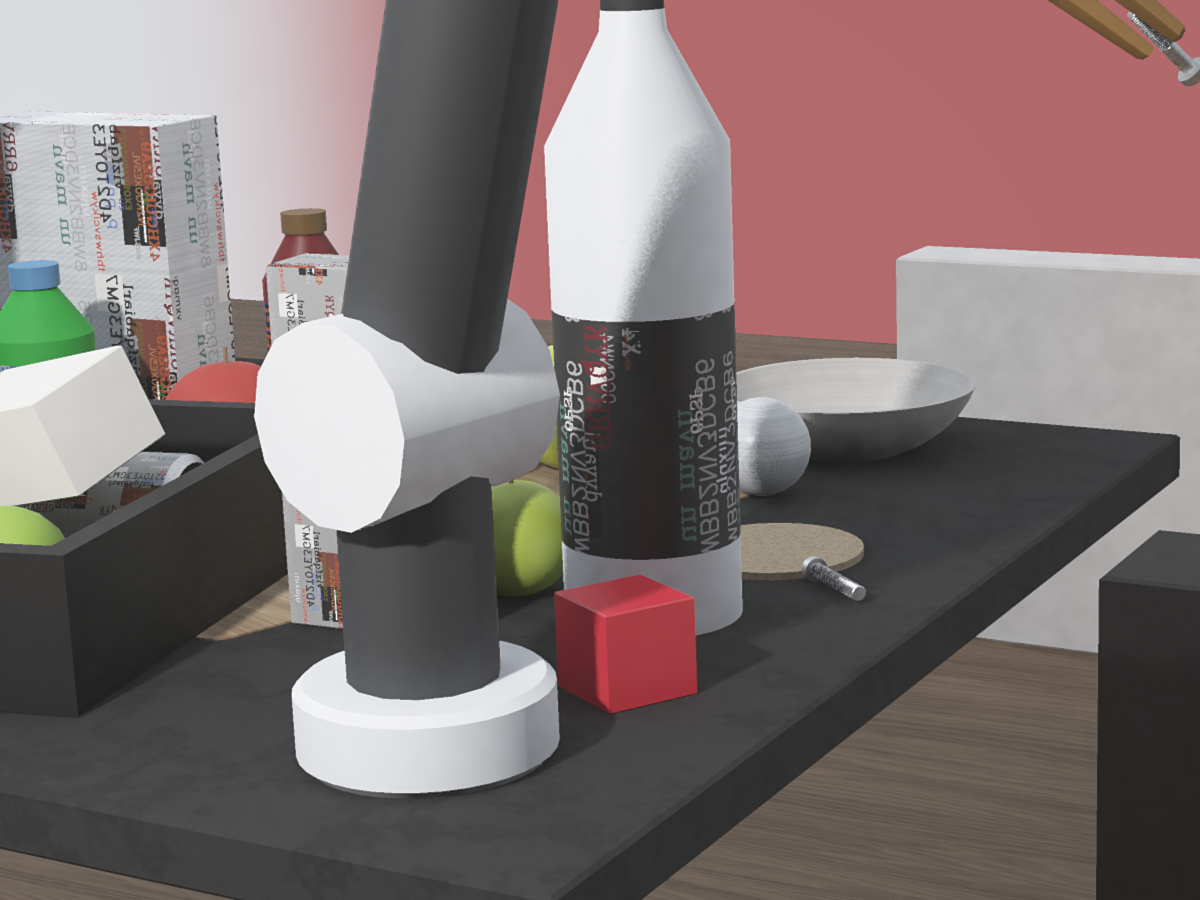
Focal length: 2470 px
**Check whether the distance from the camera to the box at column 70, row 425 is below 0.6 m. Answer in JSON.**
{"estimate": false}

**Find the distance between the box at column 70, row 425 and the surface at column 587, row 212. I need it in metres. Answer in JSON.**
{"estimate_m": 0.27}

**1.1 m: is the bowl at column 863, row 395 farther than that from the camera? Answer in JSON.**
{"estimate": true}

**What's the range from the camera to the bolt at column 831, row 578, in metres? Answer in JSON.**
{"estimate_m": 1.24}

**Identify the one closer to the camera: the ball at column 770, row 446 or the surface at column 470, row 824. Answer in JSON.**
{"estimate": "surface at column 470, row 824"}

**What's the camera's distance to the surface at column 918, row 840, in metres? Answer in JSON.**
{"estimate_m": 3.11}

